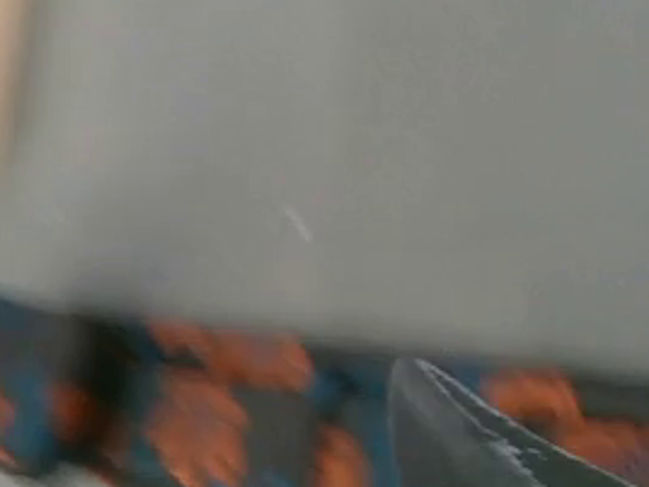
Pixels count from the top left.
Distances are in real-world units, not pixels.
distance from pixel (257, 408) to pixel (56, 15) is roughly 23.3 cm
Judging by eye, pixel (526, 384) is 21.2 cm from the camera.
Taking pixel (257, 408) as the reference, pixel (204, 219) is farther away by 5.4 cm.
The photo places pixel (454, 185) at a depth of 24.3 cm.
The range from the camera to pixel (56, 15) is 40.6 cm.
